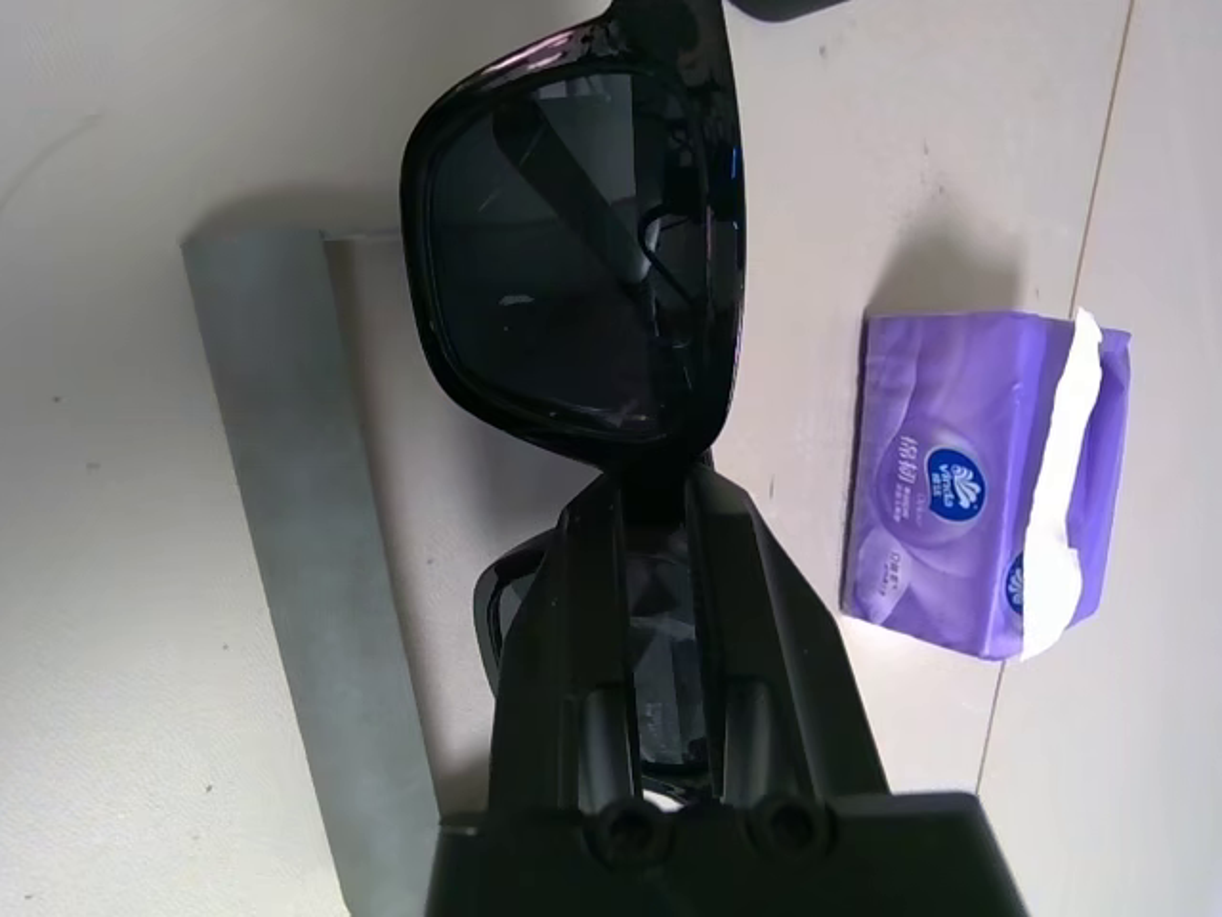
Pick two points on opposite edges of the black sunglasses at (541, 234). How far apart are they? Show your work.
Physical span: about 5.4 cm
Edge pixels: (401, 234), (745, 234)
Span in the image = 745 - 401 = 344 px
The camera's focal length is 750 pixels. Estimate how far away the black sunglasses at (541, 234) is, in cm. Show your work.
Distance from the camera = focal length * physical span / span in the image = 750 * 5.4 / 344 = 11.8 cm
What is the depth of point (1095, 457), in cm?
27.1
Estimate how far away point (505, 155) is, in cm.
11.5
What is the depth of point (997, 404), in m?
0.248
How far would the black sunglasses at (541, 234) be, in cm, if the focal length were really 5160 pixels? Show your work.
Distance from the camera = focal length * physical span / span in the image = 5160 * 5.4 / 344 = 81.0 cm
